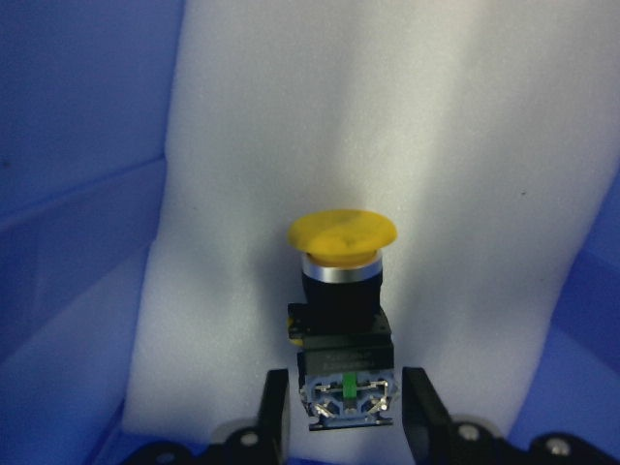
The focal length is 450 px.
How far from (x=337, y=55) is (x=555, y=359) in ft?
0.507

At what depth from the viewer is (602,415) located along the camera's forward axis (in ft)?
0.542

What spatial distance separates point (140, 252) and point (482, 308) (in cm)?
14.4

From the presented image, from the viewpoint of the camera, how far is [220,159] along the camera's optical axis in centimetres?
17.4

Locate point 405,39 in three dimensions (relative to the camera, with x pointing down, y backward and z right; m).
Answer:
(-0.071, -0.165, 0.034)

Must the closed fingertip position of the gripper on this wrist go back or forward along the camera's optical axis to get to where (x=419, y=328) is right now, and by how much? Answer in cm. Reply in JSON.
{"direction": "forward", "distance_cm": 3.7}

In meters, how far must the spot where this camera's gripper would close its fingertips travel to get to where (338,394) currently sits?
0.005

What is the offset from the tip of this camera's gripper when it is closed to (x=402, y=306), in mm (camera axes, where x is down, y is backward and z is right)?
(-26, -34, 27)

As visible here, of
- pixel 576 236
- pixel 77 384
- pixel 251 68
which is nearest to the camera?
pixel 77 384

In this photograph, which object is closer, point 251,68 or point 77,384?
point 77,384

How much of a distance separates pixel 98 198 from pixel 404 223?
0.114 metres

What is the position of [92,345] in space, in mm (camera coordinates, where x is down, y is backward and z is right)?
(37, -147, -72)

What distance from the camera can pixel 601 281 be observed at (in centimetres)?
17.5

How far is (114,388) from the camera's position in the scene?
0.597 ft

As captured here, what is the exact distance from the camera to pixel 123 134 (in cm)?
13.3

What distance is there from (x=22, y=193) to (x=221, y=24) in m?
0.100

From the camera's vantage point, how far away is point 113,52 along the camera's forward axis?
0.117 metres

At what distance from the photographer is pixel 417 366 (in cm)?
20.1

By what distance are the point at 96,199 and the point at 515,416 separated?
0.200 meters

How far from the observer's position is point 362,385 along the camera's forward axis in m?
0.163

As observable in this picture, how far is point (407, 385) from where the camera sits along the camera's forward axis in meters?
0.149

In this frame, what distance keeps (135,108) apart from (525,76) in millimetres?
140

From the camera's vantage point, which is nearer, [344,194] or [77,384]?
[77,384]

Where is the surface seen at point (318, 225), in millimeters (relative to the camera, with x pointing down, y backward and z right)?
(-3, -172, 2)

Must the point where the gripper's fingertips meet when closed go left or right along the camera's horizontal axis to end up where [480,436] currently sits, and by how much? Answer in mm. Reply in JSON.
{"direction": "right", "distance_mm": 29}

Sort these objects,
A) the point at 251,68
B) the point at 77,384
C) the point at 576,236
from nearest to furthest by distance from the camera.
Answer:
1. the point at 77,384
2. the point at 251,68
3. the point at 576,236

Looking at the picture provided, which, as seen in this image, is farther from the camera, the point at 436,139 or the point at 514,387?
the point at 514,387
